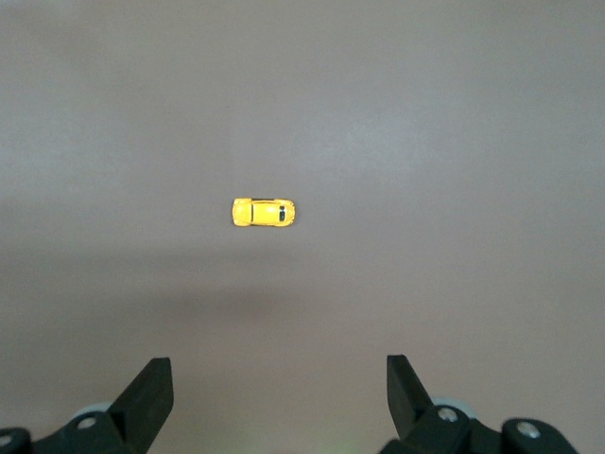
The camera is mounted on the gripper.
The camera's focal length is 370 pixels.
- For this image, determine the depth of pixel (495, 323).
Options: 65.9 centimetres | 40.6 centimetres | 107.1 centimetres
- 65.9 centimetres
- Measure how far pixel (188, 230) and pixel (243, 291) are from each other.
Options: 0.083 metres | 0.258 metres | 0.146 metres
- 0.146 metres
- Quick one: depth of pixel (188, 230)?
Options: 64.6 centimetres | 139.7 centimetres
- 64.6 centimetres
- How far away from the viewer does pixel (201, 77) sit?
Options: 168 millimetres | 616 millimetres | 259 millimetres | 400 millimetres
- 616 millimetres
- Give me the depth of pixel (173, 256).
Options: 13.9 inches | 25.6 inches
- 25.6 inches
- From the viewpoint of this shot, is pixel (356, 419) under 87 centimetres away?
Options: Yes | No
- Yes
